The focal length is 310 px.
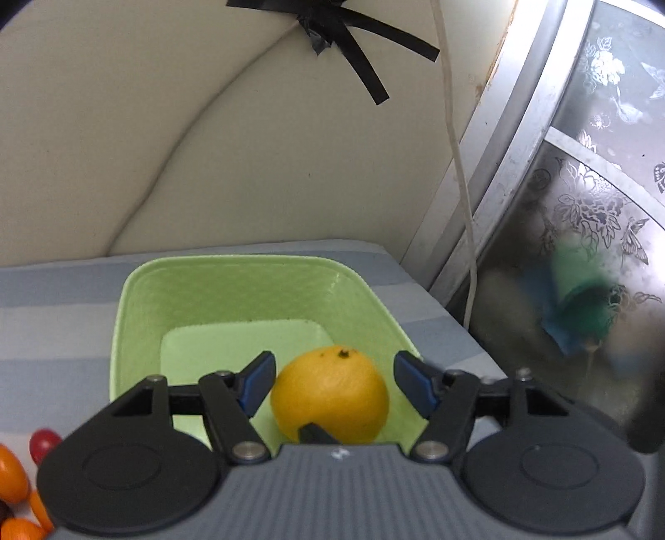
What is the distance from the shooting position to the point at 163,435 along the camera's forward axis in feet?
0.190

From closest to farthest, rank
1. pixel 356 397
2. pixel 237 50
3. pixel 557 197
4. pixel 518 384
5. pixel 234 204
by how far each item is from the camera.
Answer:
pixel 518 384 → pixel 356 397 → pixel 237 50 → pixel 234 204 → pixel 557 197

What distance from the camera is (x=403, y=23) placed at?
233 mm

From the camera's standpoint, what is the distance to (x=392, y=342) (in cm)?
21.0

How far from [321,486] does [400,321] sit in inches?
10.50

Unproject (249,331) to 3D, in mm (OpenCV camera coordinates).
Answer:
(-70, 36, 232)

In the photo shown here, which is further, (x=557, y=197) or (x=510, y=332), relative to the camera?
(x=510, y=332)

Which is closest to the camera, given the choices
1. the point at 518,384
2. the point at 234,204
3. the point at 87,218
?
the point at 518,384

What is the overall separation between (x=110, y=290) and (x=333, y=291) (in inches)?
8.06

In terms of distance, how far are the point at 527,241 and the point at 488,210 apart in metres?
0.073

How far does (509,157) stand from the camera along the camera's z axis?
36.7 centimetres

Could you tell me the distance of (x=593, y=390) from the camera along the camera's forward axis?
0.305 m

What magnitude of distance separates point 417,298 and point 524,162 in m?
0.250

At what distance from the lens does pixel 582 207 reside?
0.991 ft

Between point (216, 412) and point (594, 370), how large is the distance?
456mm

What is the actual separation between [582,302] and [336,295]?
33.7cm

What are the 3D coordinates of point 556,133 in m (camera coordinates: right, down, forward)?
(0.296, -0.207, 0.307)

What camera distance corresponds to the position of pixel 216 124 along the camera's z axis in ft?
0.761

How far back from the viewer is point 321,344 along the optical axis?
0.247 meters

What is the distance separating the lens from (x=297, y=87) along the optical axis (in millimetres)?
244

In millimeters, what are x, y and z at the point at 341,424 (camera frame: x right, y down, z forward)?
(1, 63, 131)
